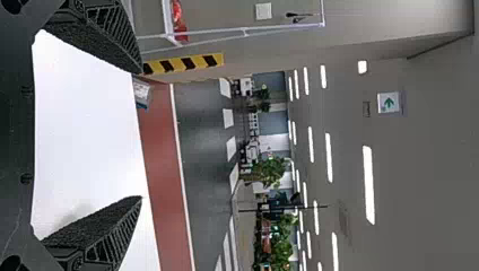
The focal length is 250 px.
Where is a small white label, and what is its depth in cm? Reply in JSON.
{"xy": [388, 98], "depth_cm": 278.9}
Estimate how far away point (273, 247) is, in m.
9.909
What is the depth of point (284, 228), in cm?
1063.5
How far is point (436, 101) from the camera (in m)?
2.268
